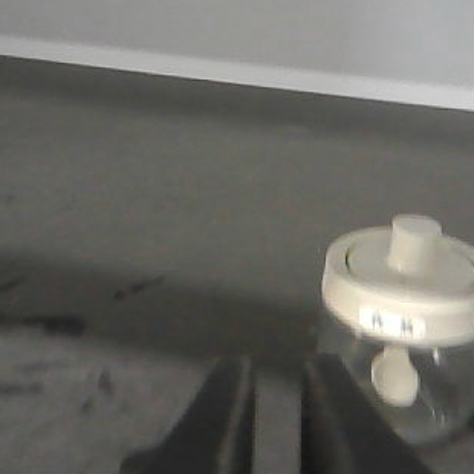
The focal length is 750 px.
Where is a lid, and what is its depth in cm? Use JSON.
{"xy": [407, 285], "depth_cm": 34.3}
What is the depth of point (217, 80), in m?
0.952
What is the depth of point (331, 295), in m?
0.355
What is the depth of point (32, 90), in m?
0.871
